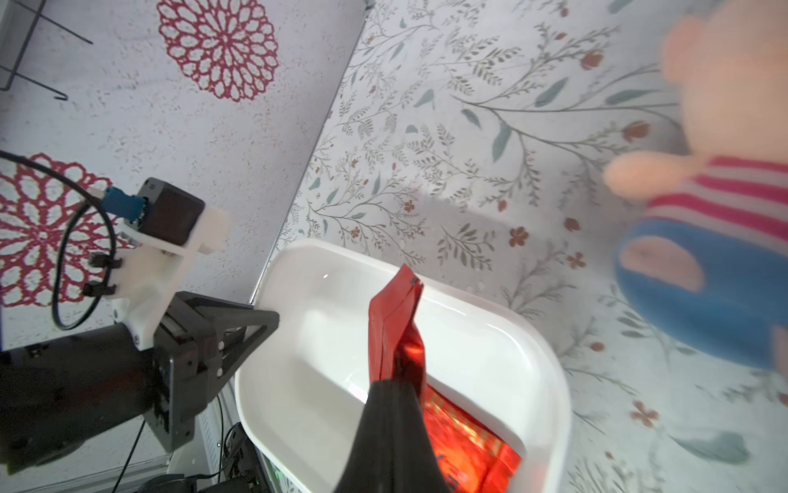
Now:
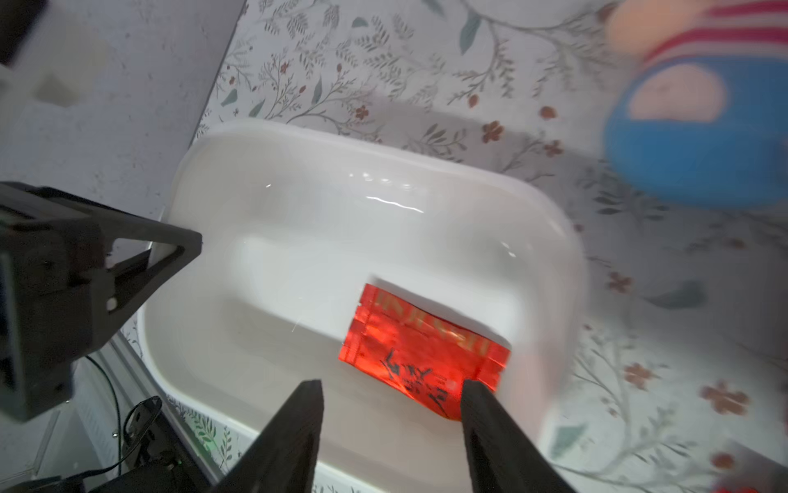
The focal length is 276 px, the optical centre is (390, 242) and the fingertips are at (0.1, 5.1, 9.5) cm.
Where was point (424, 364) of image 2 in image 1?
[438, 449]
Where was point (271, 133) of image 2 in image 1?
[329, 251]
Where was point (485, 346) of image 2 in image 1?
[496, 446]
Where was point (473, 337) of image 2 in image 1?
[485, 435]
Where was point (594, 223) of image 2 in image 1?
[617, 344]
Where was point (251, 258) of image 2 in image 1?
[314, 328]
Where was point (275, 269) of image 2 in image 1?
[330, 339]
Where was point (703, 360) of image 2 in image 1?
out of view
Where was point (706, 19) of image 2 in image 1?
[694, 186]
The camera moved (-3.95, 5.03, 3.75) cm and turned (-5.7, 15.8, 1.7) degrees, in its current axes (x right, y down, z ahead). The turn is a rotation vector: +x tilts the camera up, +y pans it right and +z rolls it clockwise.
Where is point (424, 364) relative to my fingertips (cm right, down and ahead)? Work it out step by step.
In image 1: (438, 449)
Lens distortion: small
With the camera's turn undone = (438, 449) rotated by (5.7, -15.8, -1.7) degrees = (366, 407)
Parallax in x = 366 - 424 = -58 px
Pixels from centre = 366 - 390 = -24 px
Depth = (focal length * move right - pixels from centre * move ahead) / parallax = (276 * (-3.95) - (-24) * 3.75) / (-58) = (-1090.2 - (-90)) / (-58) = -1000.2 / (-58) = 17.2 cm
Right of the camera: about 2.1 cm
Down from the camera: about 7.1 cm
Offset = (right, down, depth) - fingertips = (2.1, 7.1, 17.2) - (0.1, 5.1, 9.5) = (2.0, 2.0, 7.7) cm
Between the fingers? no
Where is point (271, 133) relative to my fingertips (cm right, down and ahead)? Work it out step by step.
In image 1: (329, 251)
Lens distortion: small, but non-square pixels can throw off triangulation
Depth by eye: about 17.0 cm
Right of the camera: about -7.3 cm
Down from the camera: about -6.2 cm
Offset = (right, down, depth) - fingertips = (-7.3, -6.2, 17.0) - (0.1, 5.1, 9.5) = (-7.4, -11.3, 7.5) cm
Between the fingers? no
